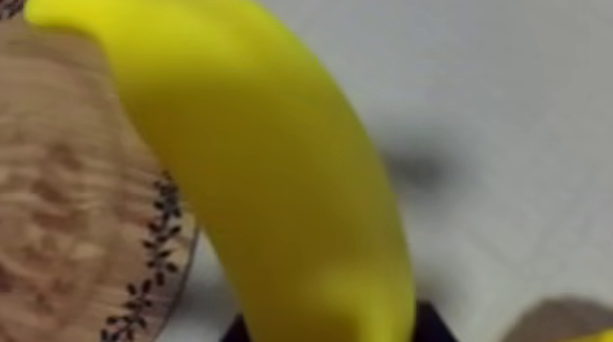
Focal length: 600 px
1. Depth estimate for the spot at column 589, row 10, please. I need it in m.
Looks like 0.41 meters.
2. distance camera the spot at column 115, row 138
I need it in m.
Around 0.37 meters.
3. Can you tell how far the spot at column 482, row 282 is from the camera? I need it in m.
Estimated at 0.37 meters.
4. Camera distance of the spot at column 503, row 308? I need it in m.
It's 0.36 meters away.
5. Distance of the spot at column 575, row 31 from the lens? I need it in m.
Roughly 0.41 meters.
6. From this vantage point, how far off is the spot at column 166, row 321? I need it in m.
Its depth is about 0.35 meters.
